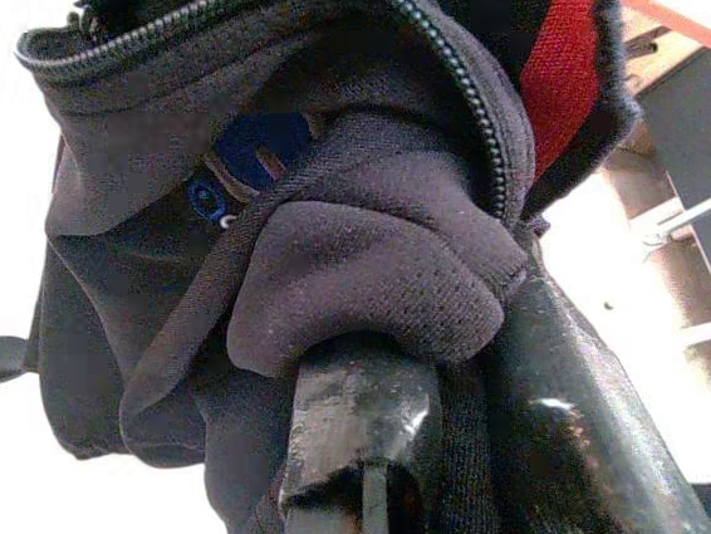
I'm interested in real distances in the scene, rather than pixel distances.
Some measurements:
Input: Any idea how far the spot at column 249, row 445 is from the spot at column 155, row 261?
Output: approx 5.1 cm
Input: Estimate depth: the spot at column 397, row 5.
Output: 6.1 cm.
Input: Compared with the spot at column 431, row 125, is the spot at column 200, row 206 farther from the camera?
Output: yes
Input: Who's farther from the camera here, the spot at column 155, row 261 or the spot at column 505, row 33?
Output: the spot at column 155, row 261
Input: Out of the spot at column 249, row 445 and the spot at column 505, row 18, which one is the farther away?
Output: The spot at column 249, row 445 is the farther one.
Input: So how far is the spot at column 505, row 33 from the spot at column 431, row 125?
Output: 1.8 cm
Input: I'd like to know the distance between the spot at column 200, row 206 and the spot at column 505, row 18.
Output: It's about 7.5 cm.
